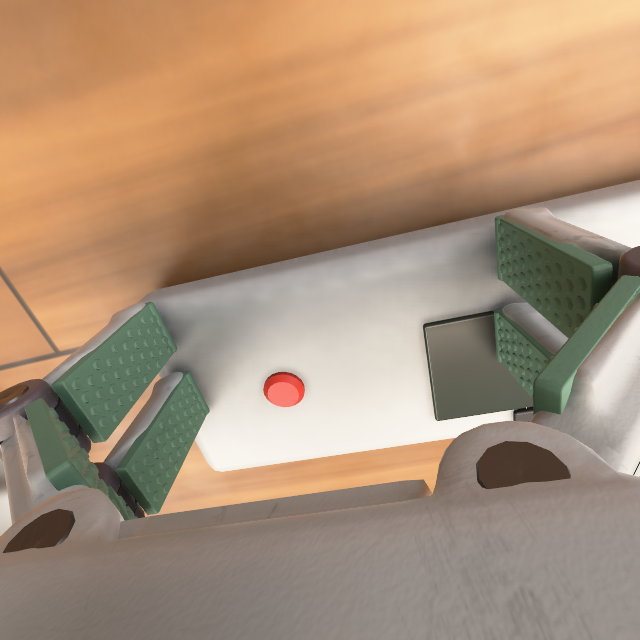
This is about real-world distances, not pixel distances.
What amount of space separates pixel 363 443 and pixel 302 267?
8.0 centimetres

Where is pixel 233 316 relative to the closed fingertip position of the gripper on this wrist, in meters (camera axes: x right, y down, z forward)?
(-0.034, -0.004, 0.000)

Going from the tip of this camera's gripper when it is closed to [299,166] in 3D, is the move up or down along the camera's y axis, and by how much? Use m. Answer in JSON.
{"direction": "up", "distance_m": 0.056}

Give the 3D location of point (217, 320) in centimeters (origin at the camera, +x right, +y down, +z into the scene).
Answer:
(-3.6, 0.0, 13.0)

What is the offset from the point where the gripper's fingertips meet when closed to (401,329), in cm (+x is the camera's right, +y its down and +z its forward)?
(2.5, 0.1, 0.0)

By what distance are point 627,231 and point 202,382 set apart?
151 millimetres

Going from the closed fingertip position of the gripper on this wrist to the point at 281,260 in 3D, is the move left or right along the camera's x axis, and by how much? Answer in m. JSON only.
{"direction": "left", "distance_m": 0.019}

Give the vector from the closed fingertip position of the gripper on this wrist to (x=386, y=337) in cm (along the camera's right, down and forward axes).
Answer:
(2.0, 0.4, 0.2)

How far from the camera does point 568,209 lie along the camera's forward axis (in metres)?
0.113

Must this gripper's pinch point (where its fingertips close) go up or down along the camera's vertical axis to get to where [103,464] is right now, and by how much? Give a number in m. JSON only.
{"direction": "down", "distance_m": 0.038}

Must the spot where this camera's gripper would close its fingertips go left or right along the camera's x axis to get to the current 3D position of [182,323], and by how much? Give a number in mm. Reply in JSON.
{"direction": "left", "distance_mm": 53}

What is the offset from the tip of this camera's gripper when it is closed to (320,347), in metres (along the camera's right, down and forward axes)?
(-0.003, 0.007, 0.005)

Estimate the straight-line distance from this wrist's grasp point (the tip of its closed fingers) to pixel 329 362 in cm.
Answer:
1.5

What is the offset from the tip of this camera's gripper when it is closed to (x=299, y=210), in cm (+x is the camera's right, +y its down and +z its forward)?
(-1.1, -4.3, 0.6)

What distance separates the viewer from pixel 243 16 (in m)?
0.109

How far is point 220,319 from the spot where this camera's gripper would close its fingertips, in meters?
0.039

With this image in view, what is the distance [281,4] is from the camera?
0.352ft

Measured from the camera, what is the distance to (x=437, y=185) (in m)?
0.129

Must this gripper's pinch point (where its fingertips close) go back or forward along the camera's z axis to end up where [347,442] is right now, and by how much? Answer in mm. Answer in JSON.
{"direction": "forward", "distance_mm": 27}

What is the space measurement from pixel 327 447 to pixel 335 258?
0.082 metres
